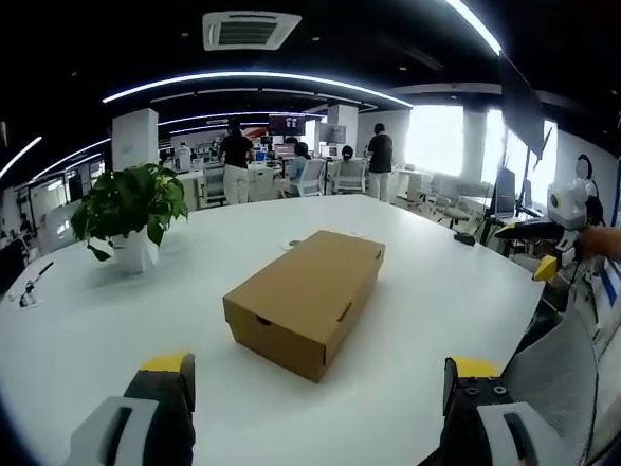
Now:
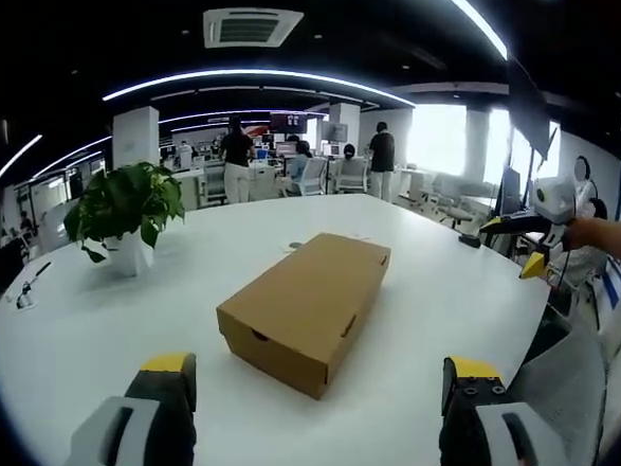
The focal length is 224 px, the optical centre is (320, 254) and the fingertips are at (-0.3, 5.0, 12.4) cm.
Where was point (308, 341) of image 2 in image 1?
[307, 325]
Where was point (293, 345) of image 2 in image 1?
[294, 328]
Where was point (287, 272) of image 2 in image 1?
[286, 267]
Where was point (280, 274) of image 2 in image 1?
[280, 269]
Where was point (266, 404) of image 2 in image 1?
[267, 387]
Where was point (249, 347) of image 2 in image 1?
[252, 334]
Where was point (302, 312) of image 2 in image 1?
[301, 300]
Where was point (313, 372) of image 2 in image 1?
[312, 354]
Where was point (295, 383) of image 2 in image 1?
[295, 368]
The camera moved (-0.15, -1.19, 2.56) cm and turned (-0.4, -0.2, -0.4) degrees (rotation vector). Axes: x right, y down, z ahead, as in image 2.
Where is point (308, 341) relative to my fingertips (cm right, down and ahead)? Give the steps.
In image 1: (307, 325)
Lens distortion: too large to triangulate
Depth ≈ 21.9 cm
Right of the camera ≈ -1.3 cm
Down from the camera ≈ 9.0 cm
From the fingertips = (right, down, depth) − fingertips = (-1.3, 9.0, 21.9) − (-0.3, 5.0, 12.4) = (-1.0, 4.0, 9.5) cm
Between the fingers? no
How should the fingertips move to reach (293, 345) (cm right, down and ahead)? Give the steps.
In image 1: (294, 328)
Lens distortion: too large to triangulate
Depth ≈ 21.3 cm
Right of the camera ≈ -2.8 cm
Down from the camera ≈ 9.2 cm
From the fingertips = (right, down, depth) − fingertips = (-2.8, 9.2, 21.3) − (-0.3, 5.0, 12.4) = (-2.5, 4.2, 8.9) cm
Between the fingers? no
